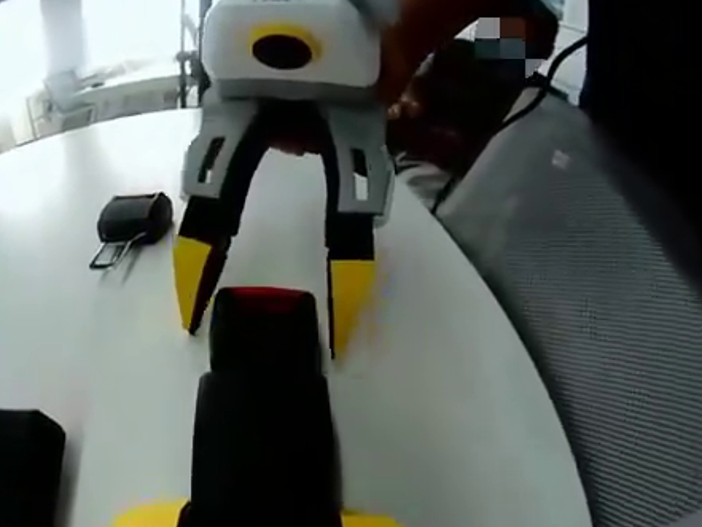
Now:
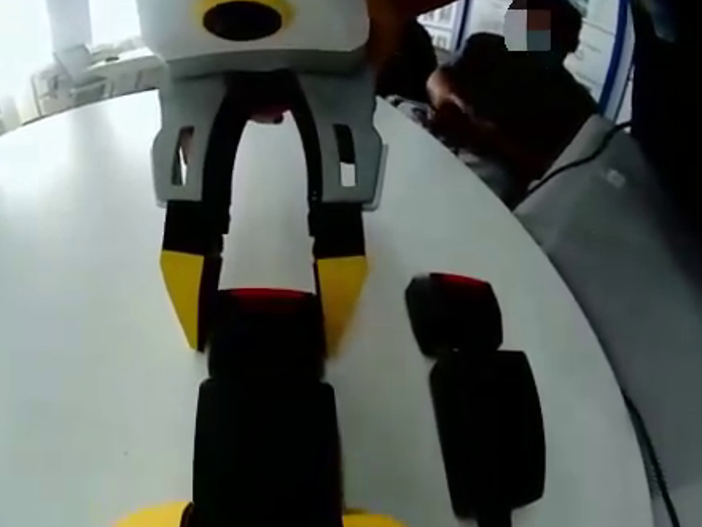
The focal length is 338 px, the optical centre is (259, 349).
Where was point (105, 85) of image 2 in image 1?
[92, 110]
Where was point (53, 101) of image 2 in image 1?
[47, 123]
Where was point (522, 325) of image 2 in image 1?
[410, 331]
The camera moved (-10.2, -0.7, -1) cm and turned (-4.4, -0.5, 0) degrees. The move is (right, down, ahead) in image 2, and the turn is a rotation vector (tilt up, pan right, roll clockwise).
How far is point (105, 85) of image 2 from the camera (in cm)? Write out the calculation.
Same point in image 1: (92, 110)
Lens distortion: too large to triangulate
Depth by eye: about 139.5 cm
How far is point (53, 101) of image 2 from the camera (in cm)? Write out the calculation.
Same point in image 1: (47, 123)
Lens distortion: too large to triangulate
Depth by eye: about 244.9 cm
